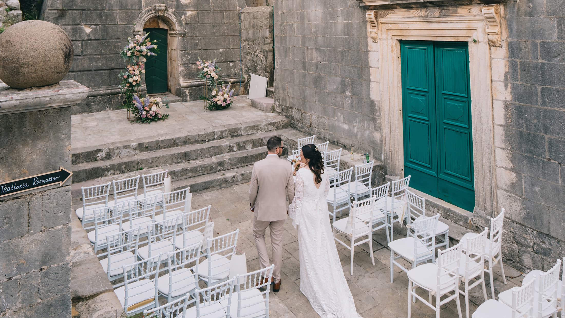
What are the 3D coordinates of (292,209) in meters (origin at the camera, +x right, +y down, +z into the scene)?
(0.11, 0.54, 4.99)

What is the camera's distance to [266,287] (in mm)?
4980

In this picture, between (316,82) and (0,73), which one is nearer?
(0,73)

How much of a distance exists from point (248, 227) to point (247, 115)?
450 centimetres

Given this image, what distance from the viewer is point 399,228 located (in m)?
6.78

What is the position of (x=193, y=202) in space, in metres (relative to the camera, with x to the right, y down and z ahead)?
(-1.52, 0.74, 7.93)

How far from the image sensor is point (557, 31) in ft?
16.1

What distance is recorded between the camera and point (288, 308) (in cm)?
491

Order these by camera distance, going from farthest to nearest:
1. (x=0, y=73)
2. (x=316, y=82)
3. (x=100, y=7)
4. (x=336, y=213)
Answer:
1. (x=100, y=7)
2. (x=316, y=82)
3. (x=336, y=213)
4. (x=0, y=73)

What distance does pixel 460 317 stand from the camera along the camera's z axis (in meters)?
4.46

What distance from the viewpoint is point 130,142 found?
8.85m

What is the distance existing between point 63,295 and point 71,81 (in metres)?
1.66

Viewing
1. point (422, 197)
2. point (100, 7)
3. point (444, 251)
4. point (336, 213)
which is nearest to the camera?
point (444, 251)

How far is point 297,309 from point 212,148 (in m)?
4.89

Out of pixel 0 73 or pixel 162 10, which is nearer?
pixel 0 73

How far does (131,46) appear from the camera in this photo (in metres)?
10.2

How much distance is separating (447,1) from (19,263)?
220 inches

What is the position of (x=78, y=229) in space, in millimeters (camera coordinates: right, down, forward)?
(-2488, 860, 5664)

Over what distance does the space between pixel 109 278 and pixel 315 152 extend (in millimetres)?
2424

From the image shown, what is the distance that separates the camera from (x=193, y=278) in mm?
4543

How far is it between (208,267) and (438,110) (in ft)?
13.2

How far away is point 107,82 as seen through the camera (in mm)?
11578

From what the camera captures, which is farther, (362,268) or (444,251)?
(362,268)
